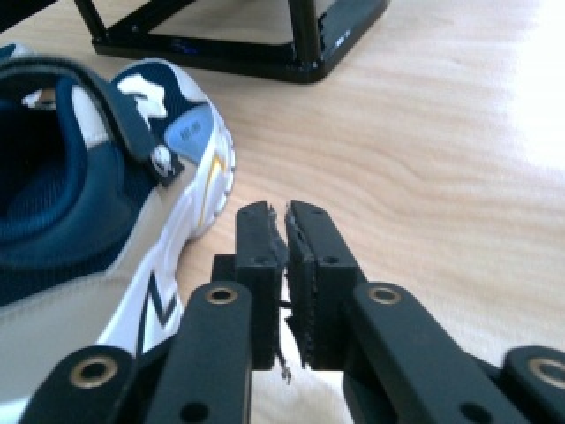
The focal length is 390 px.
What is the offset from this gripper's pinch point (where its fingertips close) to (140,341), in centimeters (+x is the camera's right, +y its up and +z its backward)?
(-4.7, -3.9, -1.6)

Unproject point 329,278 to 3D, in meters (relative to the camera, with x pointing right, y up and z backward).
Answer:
(0.009, -0.012, -0.074)

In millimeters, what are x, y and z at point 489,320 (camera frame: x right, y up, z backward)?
(75, -39, -146)

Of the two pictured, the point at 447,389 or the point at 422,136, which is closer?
the point at 447,389

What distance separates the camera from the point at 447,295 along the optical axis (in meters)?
0.154

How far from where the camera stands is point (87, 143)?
0.120m

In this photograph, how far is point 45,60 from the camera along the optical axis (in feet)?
0.424

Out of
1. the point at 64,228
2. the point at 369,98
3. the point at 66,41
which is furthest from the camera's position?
the point at 66,41

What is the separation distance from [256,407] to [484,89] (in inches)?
8.35

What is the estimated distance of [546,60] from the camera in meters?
0.240

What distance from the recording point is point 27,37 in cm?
46.4

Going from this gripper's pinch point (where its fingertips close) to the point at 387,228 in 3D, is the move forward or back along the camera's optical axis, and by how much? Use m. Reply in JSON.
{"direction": "forward", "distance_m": 0.066}

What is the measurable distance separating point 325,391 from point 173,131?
5.05 inches

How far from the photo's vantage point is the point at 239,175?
0.723 feet

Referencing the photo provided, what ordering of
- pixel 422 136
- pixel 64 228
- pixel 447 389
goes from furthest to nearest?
pixel 422 136, pixel 64 228, pixel 447 389

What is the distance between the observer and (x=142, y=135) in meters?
0.137

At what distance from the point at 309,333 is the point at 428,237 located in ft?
0.377

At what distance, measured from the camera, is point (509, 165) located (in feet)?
0.632

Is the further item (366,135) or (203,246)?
(366,135)

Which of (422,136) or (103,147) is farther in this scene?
(422,136)

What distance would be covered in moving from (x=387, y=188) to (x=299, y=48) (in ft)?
0.405

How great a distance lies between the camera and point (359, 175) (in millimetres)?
204

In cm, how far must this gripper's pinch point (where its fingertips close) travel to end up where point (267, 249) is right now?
3.3

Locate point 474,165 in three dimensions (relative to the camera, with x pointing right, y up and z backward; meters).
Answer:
(0.093, 0.023, -0.196)

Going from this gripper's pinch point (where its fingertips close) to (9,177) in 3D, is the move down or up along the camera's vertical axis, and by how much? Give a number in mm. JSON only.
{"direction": "up", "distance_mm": 19}

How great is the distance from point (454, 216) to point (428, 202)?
13 mm

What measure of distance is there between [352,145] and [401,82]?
66mm
